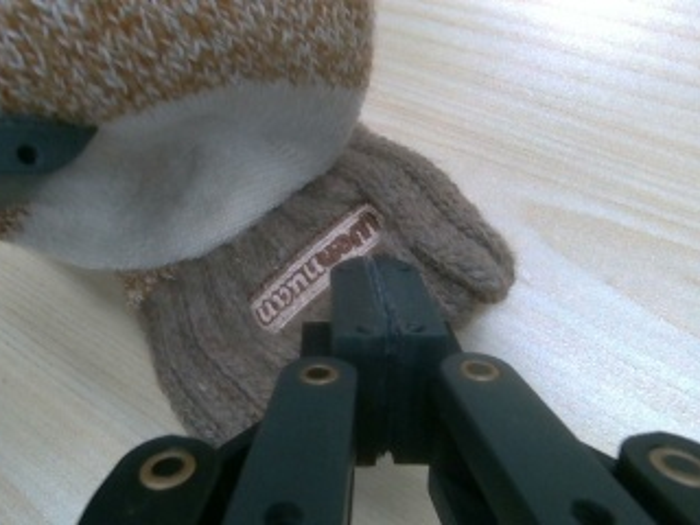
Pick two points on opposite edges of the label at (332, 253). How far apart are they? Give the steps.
True span ≈ 4.4 cm
Edges: (256, 321), (377, 214)
Apparent span = √((377 - 256)² + (321 - 214)²) = 162 px
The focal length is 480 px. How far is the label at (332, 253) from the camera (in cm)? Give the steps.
Depth = focal length · true span / apparent span = 480 · 4.4 / 162 = 13.0 cm
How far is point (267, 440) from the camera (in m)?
0.051
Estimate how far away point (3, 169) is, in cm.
7.0
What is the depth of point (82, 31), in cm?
7.4
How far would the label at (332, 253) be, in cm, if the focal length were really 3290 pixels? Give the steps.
Depth = focal length · true span / apparent span = 3290 · 4.4 / 162 = 89.4 cm
